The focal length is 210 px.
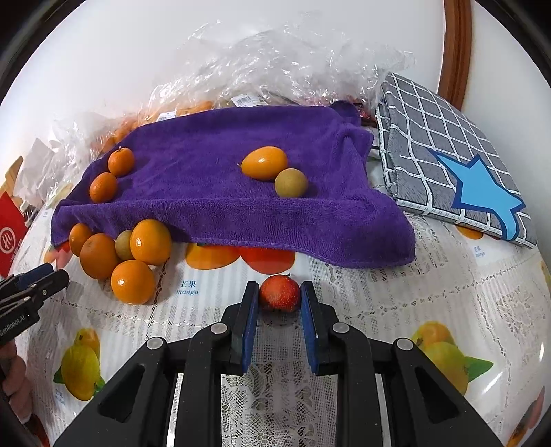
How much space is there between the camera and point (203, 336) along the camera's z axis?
71 millimetres

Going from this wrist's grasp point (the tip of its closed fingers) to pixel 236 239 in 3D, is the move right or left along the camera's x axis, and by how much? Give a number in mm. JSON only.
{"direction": "left", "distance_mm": 31}

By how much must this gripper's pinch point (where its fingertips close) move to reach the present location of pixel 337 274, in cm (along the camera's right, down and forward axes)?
(3.7, -1.0, 0.5)

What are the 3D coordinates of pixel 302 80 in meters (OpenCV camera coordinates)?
(0.037, -0.255, 0.281)

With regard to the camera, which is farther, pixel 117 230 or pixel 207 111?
pixel 207 111

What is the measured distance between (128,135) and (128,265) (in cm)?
28.1

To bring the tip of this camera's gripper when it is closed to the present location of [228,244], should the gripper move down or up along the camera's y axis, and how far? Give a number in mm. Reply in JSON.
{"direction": "up", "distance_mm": 29}

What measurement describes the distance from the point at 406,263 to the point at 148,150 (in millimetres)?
358

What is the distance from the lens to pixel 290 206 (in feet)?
0.41

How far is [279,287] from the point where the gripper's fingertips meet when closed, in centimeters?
2.0

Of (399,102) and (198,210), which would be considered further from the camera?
(399,102)

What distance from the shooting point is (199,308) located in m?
0.12

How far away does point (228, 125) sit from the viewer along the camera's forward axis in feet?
0.89

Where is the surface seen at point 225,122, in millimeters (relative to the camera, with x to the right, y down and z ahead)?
(-79, -163, 270)

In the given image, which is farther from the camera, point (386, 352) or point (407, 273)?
point (407, 273)

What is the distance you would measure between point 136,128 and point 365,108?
37.6 centimetres

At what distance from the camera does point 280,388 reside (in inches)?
3.57

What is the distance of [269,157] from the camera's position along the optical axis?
0.17 meters

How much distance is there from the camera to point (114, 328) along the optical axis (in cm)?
10.8

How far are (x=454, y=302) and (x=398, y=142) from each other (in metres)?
0.19

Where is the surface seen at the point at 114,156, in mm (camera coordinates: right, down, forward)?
(-224, -105, 207)

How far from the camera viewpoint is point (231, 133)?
27.2 centimetres

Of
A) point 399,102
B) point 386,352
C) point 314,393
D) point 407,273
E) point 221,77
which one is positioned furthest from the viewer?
point 221,77

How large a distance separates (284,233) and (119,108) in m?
0.55

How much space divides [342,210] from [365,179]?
4.2 cm

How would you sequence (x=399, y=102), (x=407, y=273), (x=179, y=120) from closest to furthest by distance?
(x=407, y=273) → (x=399, y=102) → (x=179, y=120)

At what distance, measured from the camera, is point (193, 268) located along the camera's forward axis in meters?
0.14
